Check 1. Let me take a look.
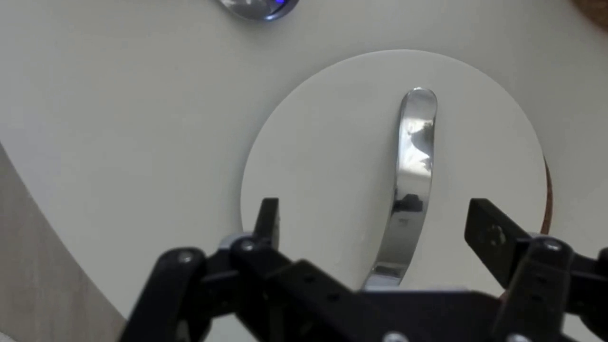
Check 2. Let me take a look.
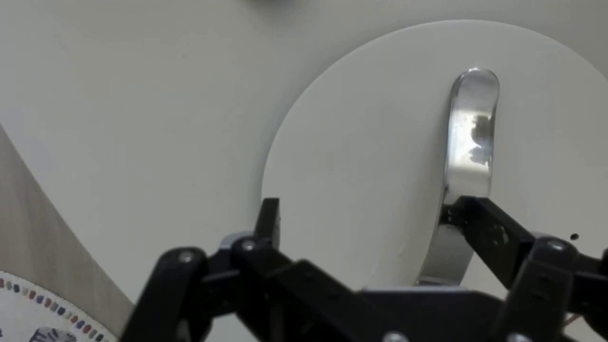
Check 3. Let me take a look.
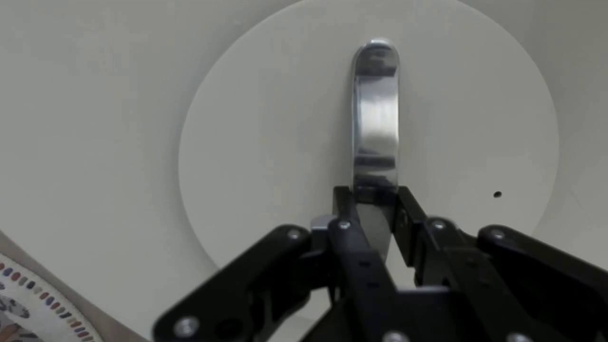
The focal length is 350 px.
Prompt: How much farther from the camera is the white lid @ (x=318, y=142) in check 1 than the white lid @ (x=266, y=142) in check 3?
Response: 3.7 centimeters

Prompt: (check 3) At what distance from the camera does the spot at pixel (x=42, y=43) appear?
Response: 17.4 centimeters

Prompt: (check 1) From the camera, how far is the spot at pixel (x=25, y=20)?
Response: 21.2 centimeters

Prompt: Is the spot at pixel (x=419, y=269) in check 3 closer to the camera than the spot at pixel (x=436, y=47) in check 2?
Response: Yep

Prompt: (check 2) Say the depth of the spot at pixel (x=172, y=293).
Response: 9.1 centimeters

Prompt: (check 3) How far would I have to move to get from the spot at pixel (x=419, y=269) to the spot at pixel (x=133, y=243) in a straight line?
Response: 18.7 centimeters

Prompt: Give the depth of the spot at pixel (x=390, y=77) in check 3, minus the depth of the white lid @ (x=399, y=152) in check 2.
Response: -2.9 centimeters

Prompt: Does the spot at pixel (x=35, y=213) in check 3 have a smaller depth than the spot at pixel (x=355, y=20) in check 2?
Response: Nope

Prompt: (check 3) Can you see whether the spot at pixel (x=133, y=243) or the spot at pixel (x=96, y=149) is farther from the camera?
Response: The spot at pixel (x=133, y=243)

